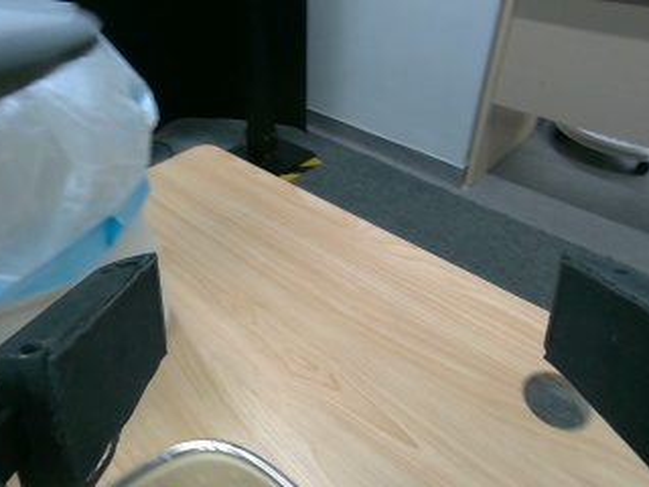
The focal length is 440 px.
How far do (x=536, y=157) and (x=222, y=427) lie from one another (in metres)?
1.78

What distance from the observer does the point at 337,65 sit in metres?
1.71

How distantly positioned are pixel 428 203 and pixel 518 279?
1.361 feet

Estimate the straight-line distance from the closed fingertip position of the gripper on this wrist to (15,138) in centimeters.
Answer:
17.3

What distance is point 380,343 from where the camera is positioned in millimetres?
383

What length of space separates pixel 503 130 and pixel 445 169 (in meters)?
0.26

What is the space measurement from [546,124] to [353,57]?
94.5 centimetres

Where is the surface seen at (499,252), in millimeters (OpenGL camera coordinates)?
(537, -28, -1358)

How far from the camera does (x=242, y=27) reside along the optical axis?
142.2cm

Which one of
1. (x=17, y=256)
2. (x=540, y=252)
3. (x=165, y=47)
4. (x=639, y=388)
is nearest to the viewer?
(x=639, y=388)

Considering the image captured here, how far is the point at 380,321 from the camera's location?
0.40 metres

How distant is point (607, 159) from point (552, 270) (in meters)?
0.76

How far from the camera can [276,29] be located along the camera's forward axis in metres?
1.46

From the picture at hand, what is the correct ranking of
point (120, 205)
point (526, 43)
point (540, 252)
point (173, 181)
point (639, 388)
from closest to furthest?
1. point (639, 388)
2. point (120, 205)
3. point (173, 181)
4. point (526, 43)
5. point (540, 252)

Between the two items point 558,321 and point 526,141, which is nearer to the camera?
point 558,321

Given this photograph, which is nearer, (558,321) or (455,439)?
(558,321)

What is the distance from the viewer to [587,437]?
0.32 metres

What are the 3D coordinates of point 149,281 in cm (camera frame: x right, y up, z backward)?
(-3.5, -0.7, -8.6)

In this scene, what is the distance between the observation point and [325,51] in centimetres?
171.6

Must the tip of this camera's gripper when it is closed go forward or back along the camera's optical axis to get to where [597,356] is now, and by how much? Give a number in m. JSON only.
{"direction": "back", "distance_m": 0.031}

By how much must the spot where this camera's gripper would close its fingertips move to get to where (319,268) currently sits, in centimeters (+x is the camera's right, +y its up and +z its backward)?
(-1.2, -1.9, -34.1)

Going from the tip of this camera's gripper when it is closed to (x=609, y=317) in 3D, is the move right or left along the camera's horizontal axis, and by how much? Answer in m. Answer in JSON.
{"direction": "right", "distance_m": 0.043}

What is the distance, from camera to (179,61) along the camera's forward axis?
1863 mm

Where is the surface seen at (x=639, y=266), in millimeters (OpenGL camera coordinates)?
(921, -68, -1294)

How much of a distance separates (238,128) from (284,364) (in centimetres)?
177.7

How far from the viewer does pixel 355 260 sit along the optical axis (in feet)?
1.51

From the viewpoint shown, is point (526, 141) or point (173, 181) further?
point (526, 141)
